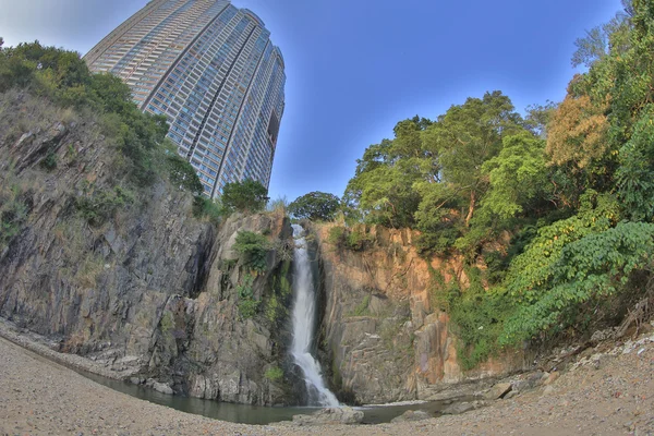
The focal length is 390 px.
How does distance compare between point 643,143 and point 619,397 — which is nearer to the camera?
point 619,397

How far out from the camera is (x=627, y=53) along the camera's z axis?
12.8m

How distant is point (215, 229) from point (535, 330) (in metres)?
23.9

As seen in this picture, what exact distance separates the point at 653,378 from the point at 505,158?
11735 millimetres

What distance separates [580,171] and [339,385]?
16.5 meters

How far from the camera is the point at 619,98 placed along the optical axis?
13758mm

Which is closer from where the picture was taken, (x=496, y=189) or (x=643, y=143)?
(x=643, y=143)

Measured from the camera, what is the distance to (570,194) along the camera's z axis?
57.7ft

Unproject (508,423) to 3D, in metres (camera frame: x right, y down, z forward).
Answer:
(3.80, 4.31, 8.10)

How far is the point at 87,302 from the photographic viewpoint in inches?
739

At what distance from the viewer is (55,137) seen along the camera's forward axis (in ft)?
70.8

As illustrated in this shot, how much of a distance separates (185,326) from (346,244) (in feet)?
41.2

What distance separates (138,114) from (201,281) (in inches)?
523

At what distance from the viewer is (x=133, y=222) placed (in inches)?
964

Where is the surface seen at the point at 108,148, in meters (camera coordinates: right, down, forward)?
(-13.85, -4.39, 24.50)

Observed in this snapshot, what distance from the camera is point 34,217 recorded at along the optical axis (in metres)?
18.8

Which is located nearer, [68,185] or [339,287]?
[68,185]

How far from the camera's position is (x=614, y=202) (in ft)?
49.4

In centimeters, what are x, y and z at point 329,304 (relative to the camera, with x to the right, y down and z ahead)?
(19, 599, 2673)

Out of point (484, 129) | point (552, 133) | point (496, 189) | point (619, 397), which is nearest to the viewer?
point (619, 397)

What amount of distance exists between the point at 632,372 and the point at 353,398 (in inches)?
590

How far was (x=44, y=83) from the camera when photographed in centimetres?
2284

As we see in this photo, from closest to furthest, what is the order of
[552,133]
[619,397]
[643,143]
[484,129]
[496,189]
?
[619,397] < [643,143] < [552,133] < [496,189] < [484,129]
